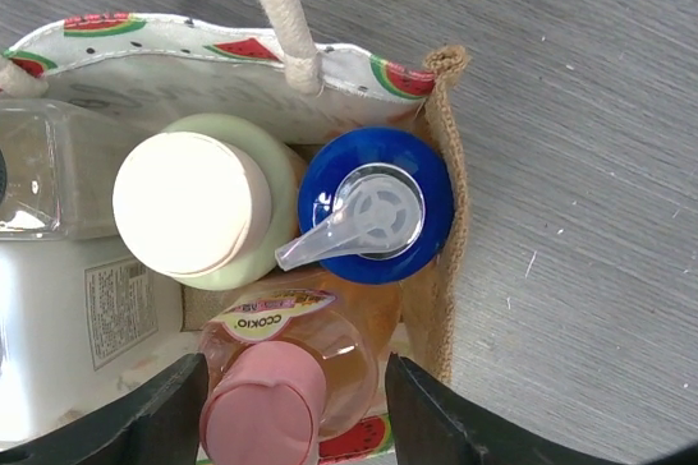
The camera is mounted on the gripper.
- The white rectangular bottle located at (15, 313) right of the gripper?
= no
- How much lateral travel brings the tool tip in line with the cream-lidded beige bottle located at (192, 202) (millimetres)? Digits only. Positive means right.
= -33
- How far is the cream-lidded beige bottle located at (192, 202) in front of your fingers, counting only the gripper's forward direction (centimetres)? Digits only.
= 5
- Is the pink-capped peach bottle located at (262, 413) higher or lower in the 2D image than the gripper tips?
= lower
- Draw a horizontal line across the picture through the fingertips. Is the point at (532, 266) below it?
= no
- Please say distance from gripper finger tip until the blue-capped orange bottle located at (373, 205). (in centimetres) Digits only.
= 5
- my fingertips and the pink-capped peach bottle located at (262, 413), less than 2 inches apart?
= yes
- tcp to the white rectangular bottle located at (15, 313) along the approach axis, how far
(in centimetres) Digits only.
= 3
